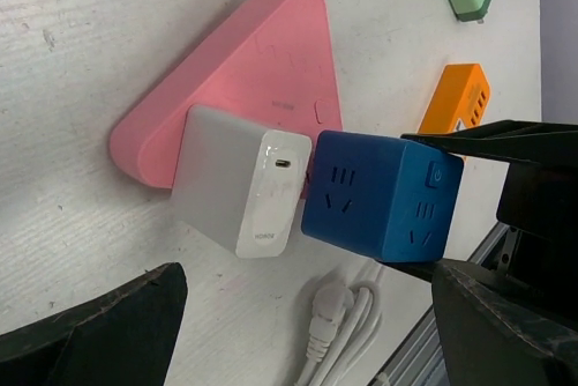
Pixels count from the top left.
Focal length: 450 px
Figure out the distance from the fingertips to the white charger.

2.2 inches.

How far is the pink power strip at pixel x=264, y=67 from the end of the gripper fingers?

5.0 inches.

